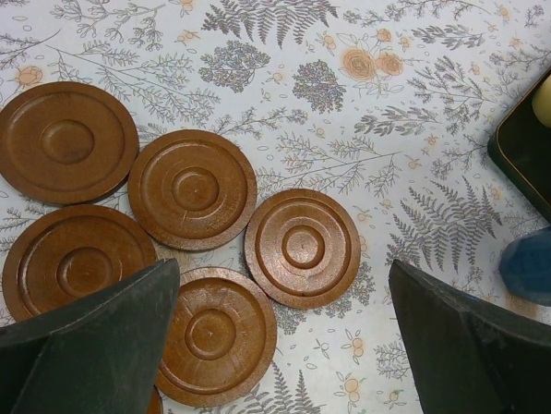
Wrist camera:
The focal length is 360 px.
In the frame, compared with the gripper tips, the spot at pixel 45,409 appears lower.
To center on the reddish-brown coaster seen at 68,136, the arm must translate left.
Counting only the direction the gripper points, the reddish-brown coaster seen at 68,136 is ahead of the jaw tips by 166mm.
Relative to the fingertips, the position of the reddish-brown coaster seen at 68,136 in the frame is higher.
